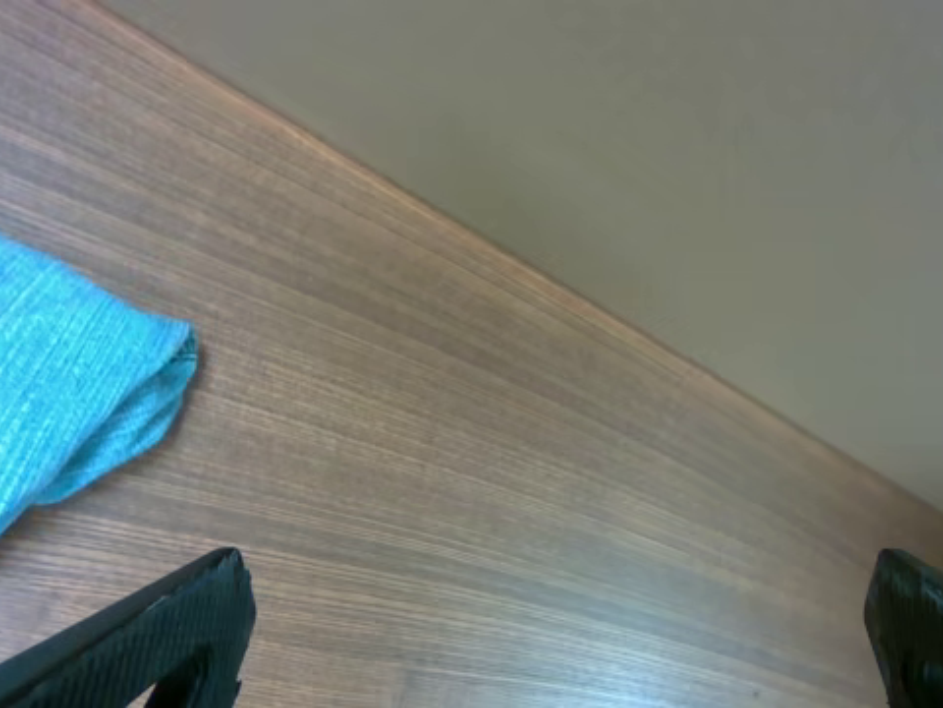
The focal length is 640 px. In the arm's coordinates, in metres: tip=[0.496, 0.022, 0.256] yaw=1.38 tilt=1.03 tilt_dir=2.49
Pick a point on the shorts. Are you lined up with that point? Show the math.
Shorts: at (34, 425)
Spot straight below the gripper: (210, 615)
Offset right in the picture ≈ -0.082 m
Offset up in the picture ≈ 0.063 m
Picture right, in the arm's axes = (cos(yaw), sin(yaw)) = (cos(1.38), sin(1.38)) = (0.190, 0.982)
Picture up, in the arm's axes = (-sin(yaw), cos(yaw)) = (-0.982, 0.190)
Move = offset right × picture right + offset up × picture up = -0.082 × (0.190, 0.982) + 0.063 × (-0.982, 0.190) = (-0.077, -0.069) m
New position = tip + move = (0.496, 0.022) + (-0.077, -0.069) = (0.419, -0.047) m
Length of the move = √((-0.077)² + (-0.069)²) = 0.103 m
Lined up (within 0.02 m)? 0.103 ≥ 0.02, so no
